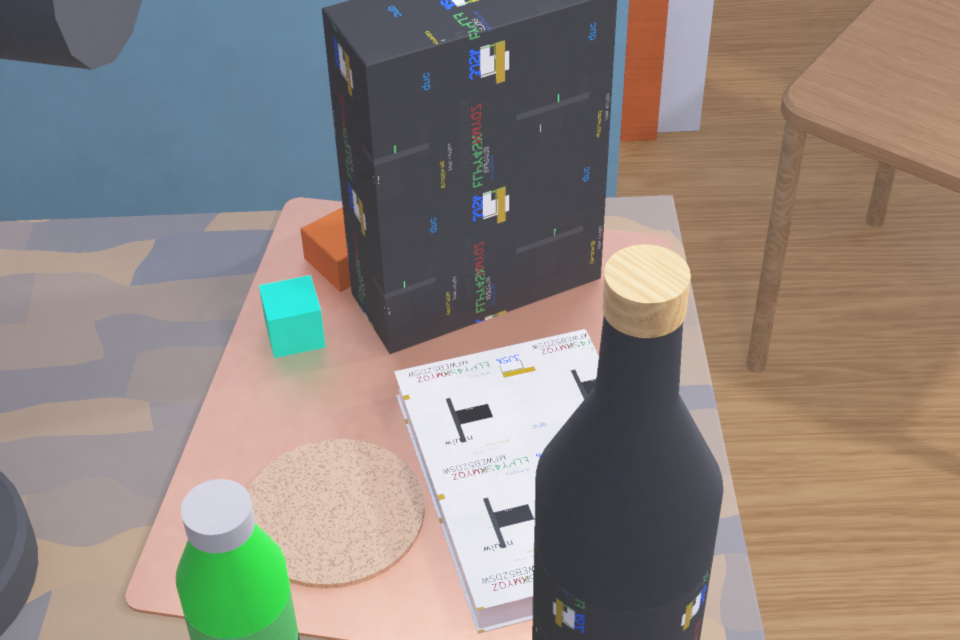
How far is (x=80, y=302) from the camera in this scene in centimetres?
95.0

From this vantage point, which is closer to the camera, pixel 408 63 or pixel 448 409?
pixel 408 63

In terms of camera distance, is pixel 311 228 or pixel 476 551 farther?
pixel 311 228

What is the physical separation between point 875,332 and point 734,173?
15.62 inches

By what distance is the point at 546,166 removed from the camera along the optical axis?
0.865 meters

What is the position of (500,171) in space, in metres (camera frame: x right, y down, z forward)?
(0.012, -0.085, 0.851)

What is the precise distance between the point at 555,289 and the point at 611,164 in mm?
498

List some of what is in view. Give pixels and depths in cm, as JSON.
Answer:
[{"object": "bottle", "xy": [629, 477], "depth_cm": 56.0}, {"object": "box", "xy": [469, 154], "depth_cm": 83.1}]

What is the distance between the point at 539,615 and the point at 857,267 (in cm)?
169.4

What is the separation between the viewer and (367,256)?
880 millimetres

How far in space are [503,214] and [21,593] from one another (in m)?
0.341

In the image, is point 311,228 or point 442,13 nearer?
point 442,13

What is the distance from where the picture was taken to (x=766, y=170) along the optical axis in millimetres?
2400

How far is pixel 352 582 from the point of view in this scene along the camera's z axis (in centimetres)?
78.7

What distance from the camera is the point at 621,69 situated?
1.338m

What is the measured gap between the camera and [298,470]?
0.840m

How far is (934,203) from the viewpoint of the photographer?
7.664 feet

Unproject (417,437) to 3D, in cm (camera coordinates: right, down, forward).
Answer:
(-3.5, 6.6, 83.3)
